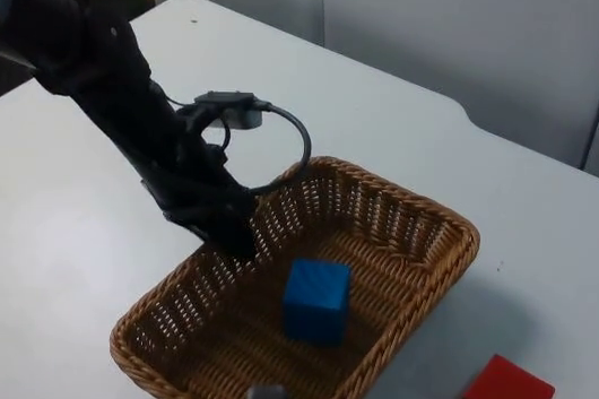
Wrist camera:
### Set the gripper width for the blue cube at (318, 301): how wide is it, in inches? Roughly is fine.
2 in.

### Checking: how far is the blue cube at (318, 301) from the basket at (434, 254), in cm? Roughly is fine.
14 cm.

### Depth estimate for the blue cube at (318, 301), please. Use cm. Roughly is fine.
56 cm.

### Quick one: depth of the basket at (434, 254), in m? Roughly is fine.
0.63 m.

